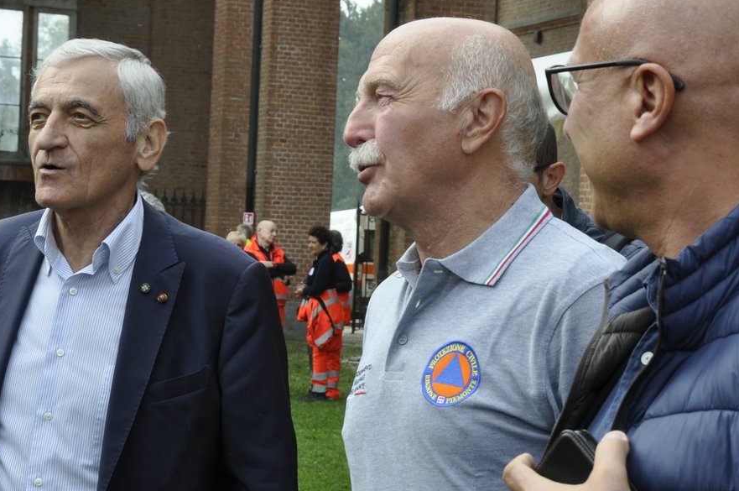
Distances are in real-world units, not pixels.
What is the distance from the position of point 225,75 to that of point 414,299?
21.5m

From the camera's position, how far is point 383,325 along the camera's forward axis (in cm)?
252

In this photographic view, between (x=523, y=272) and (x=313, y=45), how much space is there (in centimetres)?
1965

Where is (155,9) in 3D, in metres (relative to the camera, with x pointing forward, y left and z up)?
(28.38, 4.61, 5.08)

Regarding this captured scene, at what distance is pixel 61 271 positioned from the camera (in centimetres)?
282

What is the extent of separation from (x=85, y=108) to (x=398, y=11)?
590 inches

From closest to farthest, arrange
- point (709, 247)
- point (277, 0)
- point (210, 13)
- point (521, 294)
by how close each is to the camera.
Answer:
point (709, 247) → point (521, 294) → point (277, 0) → point (210, 13)

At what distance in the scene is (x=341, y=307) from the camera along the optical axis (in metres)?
13.6

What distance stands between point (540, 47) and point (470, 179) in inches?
975

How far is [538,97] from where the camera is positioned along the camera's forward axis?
2594 mm

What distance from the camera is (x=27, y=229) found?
295 centimetres

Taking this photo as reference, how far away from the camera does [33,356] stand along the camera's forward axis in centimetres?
271

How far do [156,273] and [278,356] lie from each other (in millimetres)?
316

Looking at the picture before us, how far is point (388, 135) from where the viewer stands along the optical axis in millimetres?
2478

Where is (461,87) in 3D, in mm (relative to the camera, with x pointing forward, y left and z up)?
(2478, -174, 298)

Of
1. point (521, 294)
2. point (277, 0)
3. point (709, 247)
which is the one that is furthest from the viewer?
point (277, 0)

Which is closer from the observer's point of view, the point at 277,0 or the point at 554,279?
the point at 554,279

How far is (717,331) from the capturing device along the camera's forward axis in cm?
145

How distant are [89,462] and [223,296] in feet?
1.51

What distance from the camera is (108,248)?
9.18 feet

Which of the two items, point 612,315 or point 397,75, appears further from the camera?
point 397,75

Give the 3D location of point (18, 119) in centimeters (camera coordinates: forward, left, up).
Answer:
(2834, 755, 271)

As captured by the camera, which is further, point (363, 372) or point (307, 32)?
point (307, 32)
